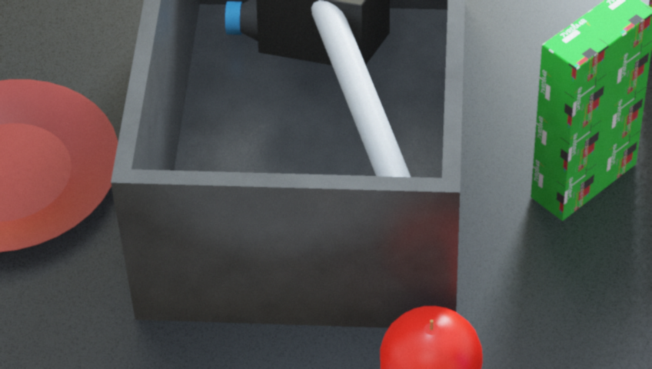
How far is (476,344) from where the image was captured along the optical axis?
1.473m

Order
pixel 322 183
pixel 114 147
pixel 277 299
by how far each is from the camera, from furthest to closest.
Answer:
1. pixel 114 147
2. pixel 277 299
3. pixel 322 183

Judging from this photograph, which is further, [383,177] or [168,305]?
[168,305]

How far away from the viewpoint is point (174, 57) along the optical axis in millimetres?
1656

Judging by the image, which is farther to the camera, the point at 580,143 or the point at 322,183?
the point at 580,143

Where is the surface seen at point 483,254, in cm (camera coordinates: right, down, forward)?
(13.0, 5.8, 160.2)

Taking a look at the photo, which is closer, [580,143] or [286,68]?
[580,143]

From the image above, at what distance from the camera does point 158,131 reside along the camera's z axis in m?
1.573

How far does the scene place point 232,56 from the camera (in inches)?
69.23

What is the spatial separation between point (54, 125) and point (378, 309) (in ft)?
1.181

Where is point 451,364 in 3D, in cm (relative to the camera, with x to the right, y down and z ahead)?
(9.5, 13.5, 145.4)

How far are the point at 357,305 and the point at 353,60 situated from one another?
20.4 centimetres

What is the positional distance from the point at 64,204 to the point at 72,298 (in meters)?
0.095

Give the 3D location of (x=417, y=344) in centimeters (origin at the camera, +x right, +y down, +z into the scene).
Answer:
(6.9, 12.1, 145.7)

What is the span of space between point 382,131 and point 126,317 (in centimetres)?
25.8

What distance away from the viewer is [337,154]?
1.676 metres

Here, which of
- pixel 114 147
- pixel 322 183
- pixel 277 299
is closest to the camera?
pixel 322 183

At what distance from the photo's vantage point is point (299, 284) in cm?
151.9

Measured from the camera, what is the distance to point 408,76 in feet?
5.692

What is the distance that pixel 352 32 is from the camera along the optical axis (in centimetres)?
162.6

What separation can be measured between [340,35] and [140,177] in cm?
24.7

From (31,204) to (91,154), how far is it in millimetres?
70

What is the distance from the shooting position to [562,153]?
61.60 inches
